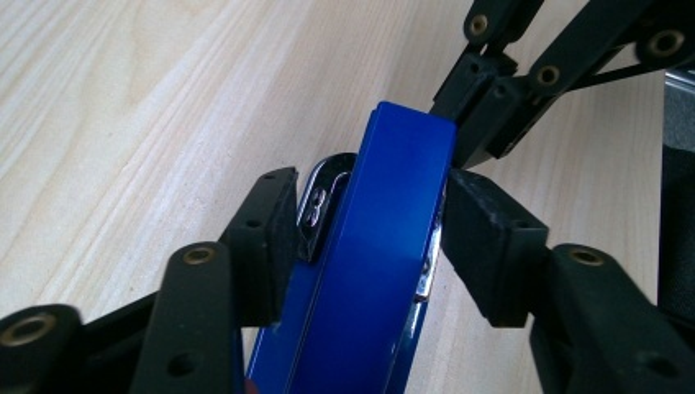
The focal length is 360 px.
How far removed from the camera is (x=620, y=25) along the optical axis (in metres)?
0.077

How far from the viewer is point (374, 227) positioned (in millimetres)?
87

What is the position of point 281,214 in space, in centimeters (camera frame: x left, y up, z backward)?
(1.6, -0.4, -8.3)

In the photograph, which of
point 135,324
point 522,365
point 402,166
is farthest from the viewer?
point 522,365

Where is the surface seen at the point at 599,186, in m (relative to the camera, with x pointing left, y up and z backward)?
(-0.116, 0.005, -0.163)

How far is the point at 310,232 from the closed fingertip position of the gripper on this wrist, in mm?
29

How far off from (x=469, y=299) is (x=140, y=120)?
15.8cm

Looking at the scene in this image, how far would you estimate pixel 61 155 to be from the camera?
0.147 meters

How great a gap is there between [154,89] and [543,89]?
0.510 feet

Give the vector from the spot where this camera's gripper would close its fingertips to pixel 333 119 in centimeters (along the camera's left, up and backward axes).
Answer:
(1.6, 3.8, -5.1)

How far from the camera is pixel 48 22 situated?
0.549 ft

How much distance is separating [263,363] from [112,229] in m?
0.083

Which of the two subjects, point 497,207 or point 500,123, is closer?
point 497,207

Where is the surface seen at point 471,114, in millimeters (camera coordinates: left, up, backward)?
(-38, 25, -108)

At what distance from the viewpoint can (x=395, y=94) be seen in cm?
17.0

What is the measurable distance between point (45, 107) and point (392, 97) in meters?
0.154

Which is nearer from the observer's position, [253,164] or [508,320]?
[508,320]

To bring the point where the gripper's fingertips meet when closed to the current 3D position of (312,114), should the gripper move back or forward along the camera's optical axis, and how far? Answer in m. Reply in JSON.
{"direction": "forward", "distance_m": 0.051}

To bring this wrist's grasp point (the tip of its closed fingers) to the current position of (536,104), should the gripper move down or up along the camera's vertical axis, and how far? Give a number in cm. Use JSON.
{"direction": "up", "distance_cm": 2.8}

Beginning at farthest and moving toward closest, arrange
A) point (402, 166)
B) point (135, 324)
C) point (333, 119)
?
point (333, 119), point (402, 166), point (135, 324)

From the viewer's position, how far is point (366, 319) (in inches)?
3.26

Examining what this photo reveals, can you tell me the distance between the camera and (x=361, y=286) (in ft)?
0.276

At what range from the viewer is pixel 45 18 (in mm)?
168

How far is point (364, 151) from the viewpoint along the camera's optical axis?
0.305ft

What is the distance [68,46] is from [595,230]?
0.833 ft

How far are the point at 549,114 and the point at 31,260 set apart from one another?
0.758 feet

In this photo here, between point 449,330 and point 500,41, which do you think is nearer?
point 500,41
